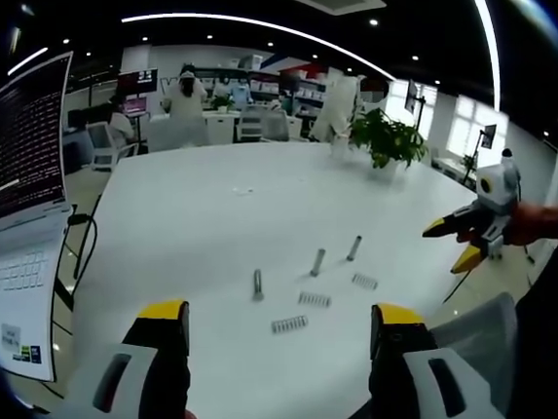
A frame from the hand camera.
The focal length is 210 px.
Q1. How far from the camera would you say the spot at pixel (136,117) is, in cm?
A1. 232.1 cm

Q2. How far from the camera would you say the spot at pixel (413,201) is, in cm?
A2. 75.0 cm

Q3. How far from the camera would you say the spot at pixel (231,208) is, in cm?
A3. 54.0 cm

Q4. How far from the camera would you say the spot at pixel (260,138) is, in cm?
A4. 264.9 cm

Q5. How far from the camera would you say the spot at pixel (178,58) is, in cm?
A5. 393.7 cm

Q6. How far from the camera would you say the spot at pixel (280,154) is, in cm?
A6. 105.0 cm

